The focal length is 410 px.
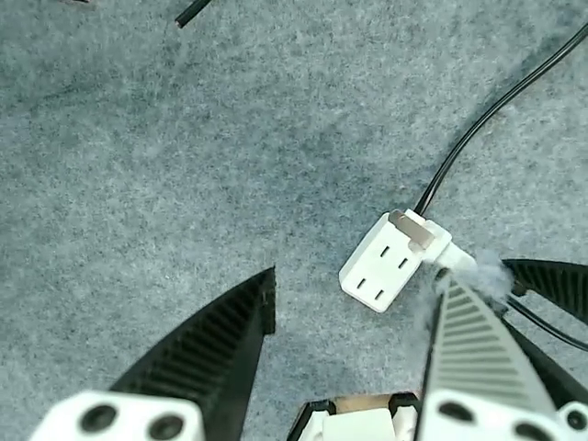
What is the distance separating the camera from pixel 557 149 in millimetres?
219

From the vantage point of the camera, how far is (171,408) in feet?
0.243

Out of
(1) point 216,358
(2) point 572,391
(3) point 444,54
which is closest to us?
(1) point 216,358

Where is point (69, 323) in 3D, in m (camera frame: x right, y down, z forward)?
(-0.143, 0.066, 0.266)

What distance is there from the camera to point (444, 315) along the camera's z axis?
10.6cm

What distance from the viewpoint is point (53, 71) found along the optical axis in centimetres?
22.5

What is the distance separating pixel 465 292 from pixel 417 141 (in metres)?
0.125

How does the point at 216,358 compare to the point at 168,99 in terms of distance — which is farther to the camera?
the point at 168,99

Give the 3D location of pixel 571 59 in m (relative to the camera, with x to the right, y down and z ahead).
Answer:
(0.139, -0.081, 0.207)

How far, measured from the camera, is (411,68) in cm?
21.2

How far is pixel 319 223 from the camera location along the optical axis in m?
0.237

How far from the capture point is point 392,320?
249 millimetres

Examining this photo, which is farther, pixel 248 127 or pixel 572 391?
pixel 248 127

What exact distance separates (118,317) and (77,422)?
0.207 m

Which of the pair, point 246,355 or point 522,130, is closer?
point 246,355

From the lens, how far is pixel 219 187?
23.5cm

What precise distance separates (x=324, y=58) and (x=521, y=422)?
0.618ft

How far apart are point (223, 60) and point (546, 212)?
0.192 meters

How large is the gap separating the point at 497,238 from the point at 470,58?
0.098 meters

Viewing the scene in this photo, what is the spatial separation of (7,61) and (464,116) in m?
0.248

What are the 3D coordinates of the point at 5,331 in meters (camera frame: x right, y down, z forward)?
(-0.188, 0.072, 0.271)

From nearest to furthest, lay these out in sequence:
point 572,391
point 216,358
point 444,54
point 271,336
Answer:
1. point 216,358
2. point 572,391
3. point 444,54
4. point 271,336

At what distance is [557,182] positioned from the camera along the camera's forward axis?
22.3cm
